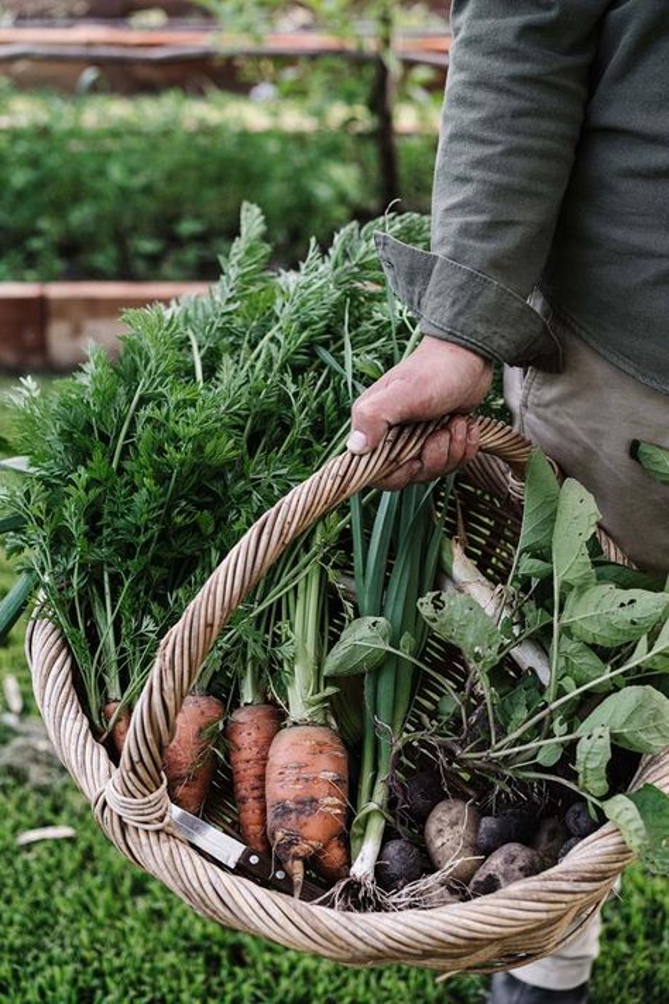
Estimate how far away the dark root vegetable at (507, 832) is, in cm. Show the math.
Endpoints: (476, 840), (530, 822)
Actual size ≈ 5.7 cm
Size in pixels = √((530 - 476)² + (840 - 822)²) = 57 px
Focal length ≈ 1180 px
Depth = focal length · actual size / size in pixels = 1180 · 5.7 / 57 = 118.0 cm
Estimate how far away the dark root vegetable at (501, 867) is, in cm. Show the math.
Endpoints: (469, 888), (539, 857)
Actual size ≈ 7.4 cm
Size in pixels = √((539 - 469)² + (888 - 857)²) = 77 px
Depth = focal length · actual size / size in pixels = 1180 · 7.4 / 77 = 113.4 cm
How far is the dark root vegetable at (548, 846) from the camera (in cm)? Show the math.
Endpoints: (561, 820), (541, 868)
Actual size ≈ 5.3 cm
Size in pixels = √((561 - 541)² + (868 - 820)²) = 52 px
Depth = focal length · actual size / size in pixels = 1180 · 5.3 / 52 = 120.3 cm
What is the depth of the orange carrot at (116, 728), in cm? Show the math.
Endpoints: (107, 703), (121, 753)
Actual size ≈ 5.7 cm
Size in pixels = √((121 - 107)² + (753 - 703)²) = 52 px
Depth = focal length · actual size / size in pixels = 1180 · 5.7 / 52 = 129.3 cm
